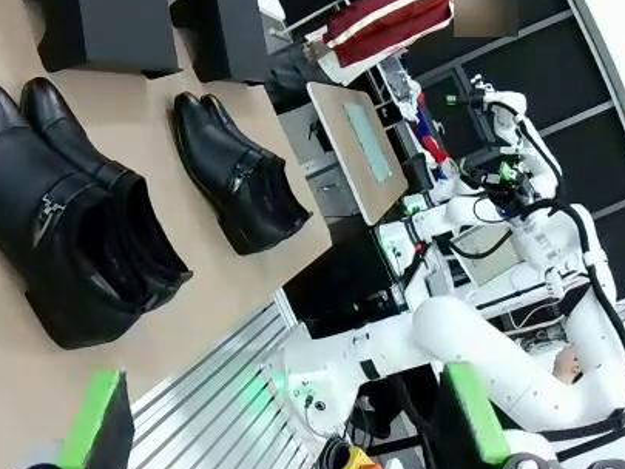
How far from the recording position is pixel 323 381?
1.072 meters

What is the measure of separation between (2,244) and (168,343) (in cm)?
24.2

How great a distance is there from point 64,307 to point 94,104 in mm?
317

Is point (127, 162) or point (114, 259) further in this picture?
point (127, 162)

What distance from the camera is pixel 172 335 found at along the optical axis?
63.6 centimetres

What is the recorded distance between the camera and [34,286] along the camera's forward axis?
44.4 cm

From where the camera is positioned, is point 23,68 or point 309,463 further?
point 309,463

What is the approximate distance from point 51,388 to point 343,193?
6.159 feet

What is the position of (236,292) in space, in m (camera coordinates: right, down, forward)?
(-0.110, 0.085, 0.809)

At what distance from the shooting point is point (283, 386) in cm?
106.0

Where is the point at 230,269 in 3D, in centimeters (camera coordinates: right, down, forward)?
(-12.0, 5.1, 81.6)

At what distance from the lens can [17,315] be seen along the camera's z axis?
1.447ft

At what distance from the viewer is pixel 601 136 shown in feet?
13.650

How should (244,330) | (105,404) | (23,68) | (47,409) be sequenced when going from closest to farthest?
(105,404) → (47,409) → (23,68) → (244,330)

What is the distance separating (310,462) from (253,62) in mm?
801

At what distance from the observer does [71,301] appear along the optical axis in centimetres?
43.8

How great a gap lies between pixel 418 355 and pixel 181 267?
62.5 centimetres

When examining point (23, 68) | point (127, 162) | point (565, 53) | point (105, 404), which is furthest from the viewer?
point (565, 53)

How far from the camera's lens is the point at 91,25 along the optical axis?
0.580m

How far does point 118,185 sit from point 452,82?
4328mm

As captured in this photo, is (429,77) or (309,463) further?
(429,77)

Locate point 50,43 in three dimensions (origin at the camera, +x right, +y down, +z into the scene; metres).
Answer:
(-0.307, -0.224, 0.582)

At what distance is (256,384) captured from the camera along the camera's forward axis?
1.014 m
